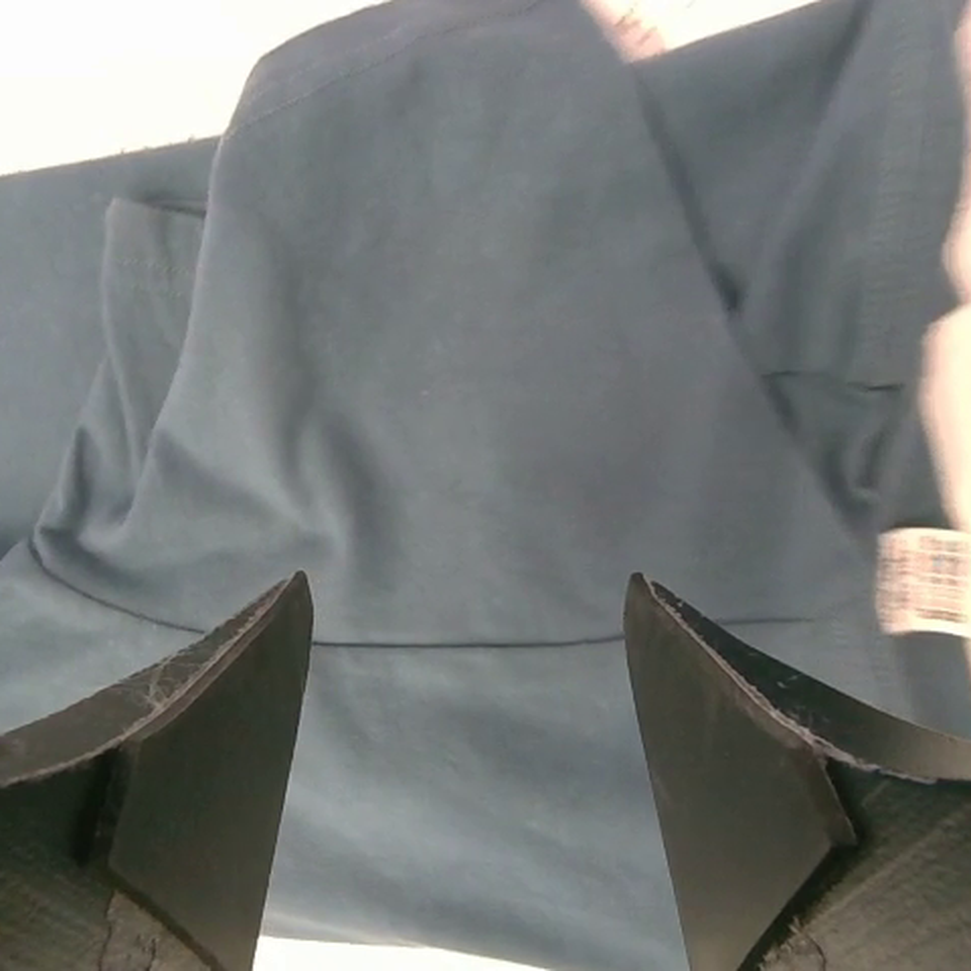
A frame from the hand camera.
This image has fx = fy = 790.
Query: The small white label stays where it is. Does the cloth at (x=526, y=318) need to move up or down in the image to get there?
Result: down
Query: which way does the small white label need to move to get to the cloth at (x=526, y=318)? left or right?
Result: left
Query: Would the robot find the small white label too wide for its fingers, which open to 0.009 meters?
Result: yes
